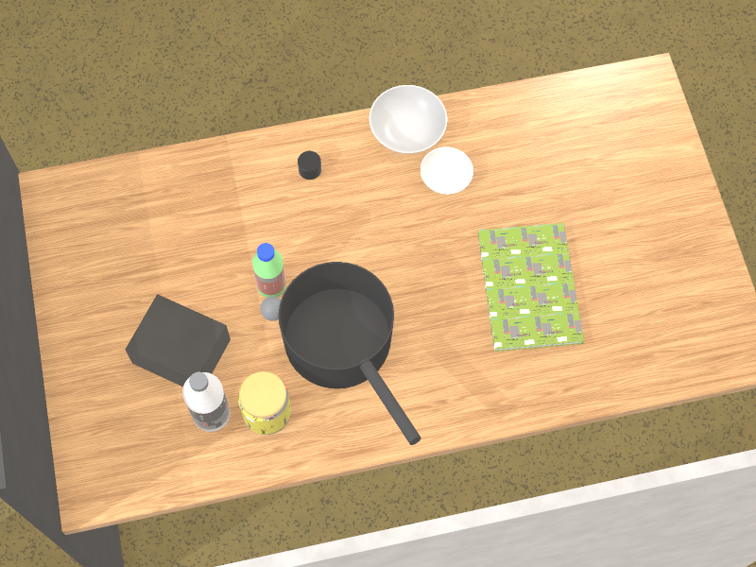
Question: What's the z-distance of the pot located at (341, 331) from the camera? (in centimetres) A rough figure will do. Leave out the unit.
Answer: 224

Question: Is the distance from the camera to the jar located at (265, 403) smaller than the distance from the camera to the point at (340, 42)? Reply YES or NO.
Answer: YES

Question: Tell me if the point at (390, 135) is farther away than the bottle located at (206, 402). Reply YES or NO.
Answer: YES

Question: Which one is more in the foreground, the ball located at (270, 308) or the point at (73, 21)?
Answer: ball located at (270, 308)

